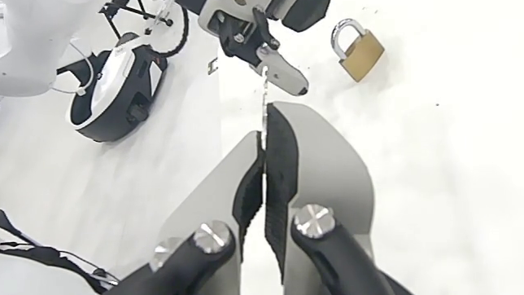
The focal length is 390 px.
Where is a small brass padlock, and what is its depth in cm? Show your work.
Location: (363, 55)
Opposite edges: (340, 61), (370, 31)
Apparent size = √((370 - 340)² + (61 - 31)²) = 42 px
Actual size ≈ 4.1 cm
Depth = focal length · actual size / apparent size = 390 · 4.1 / 42 = 38.1 cm
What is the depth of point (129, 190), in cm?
179.6
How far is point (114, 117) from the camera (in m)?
2.002
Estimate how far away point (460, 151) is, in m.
0.291
